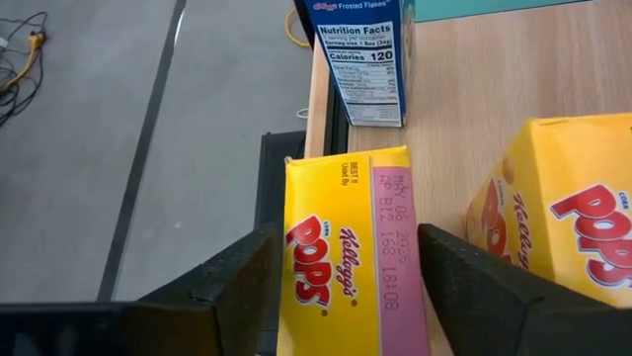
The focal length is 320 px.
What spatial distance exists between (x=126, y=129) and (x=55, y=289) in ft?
2.540

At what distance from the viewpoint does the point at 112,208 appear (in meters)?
1.431

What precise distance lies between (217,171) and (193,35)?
0.835 metres

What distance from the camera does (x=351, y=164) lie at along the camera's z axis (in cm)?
10.0

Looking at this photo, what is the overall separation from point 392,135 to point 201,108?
142.6 cm

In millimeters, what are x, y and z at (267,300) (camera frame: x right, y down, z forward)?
(-15, 34, 92)

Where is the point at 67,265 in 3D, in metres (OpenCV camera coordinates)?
(-1.103, 0.371, 1.390)

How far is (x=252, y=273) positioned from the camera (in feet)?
0.259

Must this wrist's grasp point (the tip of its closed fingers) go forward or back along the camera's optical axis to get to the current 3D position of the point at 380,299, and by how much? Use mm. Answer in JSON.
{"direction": "back", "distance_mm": 24}

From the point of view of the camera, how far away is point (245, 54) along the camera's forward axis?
1.535 metres

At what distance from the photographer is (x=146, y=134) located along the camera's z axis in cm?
152.2

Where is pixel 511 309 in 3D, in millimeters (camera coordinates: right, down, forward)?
(37, 25, 61)

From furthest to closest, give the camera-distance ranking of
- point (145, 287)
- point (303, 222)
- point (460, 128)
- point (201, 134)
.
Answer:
point (201, 134) > point (145, 287) > point (460, 128) > point (303, 222)

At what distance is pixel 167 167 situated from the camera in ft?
4.671

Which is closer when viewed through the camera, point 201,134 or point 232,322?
point 232,322

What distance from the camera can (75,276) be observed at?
136.1 cm

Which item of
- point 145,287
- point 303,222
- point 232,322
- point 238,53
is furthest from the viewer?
point 238,53

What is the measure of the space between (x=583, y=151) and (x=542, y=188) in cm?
1.4

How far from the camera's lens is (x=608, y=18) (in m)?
0.220

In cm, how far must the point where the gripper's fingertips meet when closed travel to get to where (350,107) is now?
12.3

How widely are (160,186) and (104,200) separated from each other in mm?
304

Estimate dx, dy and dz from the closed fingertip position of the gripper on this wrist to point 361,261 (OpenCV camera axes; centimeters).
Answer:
(0.2, 0.3, -2.0)

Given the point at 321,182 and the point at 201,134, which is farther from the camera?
the point at 201,134

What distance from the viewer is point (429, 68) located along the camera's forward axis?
243mm

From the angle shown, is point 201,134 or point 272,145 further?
point 201,134

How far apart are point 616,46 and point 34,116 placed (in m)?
2.434

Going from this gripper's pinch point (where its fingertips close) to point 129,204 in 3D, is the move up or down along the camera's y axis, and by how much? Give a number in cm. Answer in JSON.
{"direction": "down", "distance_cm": 8.3}
